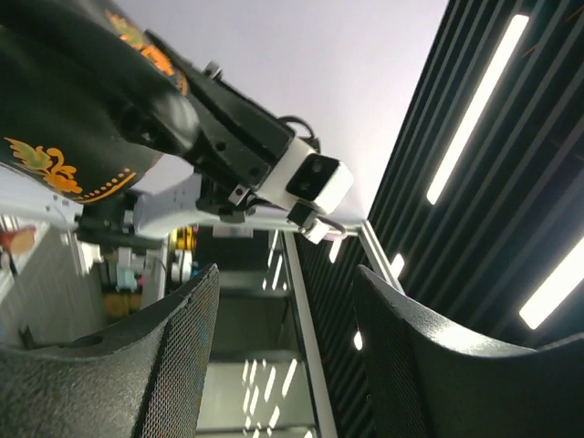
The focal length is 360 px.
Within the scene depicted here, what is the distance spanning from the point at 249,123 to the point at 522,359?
0.253 m

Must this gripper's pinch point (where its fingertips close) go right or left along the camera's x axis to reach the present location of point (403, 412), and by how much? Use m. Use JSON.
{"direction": "right", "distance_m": 0.029}

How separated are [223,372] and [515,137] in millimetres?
4046

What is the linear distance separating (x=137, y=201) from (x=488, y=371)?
60.7cm

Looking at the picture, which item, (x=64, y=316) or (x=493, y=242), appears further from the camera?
(x=64, y=316)

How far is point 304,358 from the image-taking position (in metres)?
4.421

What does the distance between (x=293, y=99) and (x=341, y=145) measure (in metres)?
0.167

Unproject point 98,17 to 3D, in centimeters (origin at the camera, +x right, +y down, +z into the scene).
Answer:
(-8.8, -9.2, 16.1)

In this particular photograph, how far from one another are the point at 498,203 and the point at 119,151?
2401mm

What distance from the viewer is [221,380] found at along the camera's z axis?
4434mm

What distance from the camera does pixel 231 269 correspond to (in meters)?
1.050

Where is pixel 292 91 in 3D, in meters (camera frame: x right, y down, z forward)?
(-0.001, -0.274, 0.759)

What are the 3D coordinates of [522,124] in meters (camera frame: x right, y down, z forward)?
(1.316, -0.553, 2.033)

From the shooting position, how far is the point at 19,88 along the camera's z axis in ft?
0.488

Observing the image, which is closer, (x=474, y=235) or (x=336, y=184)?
(x=336, y=184)

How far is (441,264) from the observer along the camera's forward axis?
8.734 feet

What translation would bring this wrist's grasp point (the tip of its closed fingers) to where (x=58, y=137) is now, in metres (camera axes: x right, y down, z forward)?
(-0.106, -0.057, 0.016)

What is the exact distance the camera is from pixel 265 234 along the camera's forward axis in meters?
1.078

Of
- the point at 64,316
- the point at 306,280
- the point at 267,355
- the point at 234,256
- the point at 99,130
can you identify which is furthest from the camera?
the point at 306,280

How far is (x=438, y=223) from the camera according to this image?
9.270 feet

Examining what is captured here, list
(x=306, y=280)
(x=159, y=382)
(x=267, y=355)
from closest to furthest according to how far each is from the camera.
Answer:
1. (x=159, y=382)
2. (x=267, y=355)
3. (x=306, y=280)

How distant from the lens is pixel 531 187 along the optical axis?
202.9 cm

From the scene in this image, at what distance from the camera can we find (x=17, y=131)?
157 millimetres

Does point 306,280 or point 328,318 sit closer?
point 328,318

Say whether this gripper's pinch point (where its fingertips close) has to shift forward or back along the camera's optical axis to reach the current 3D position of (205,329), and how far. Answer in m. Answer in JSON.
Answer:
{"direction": "back", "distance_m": 0.029}

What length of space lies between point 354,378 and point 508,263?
7.440 feet

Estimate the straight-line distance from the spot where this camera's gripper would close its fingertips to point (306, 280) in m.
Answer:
4.927
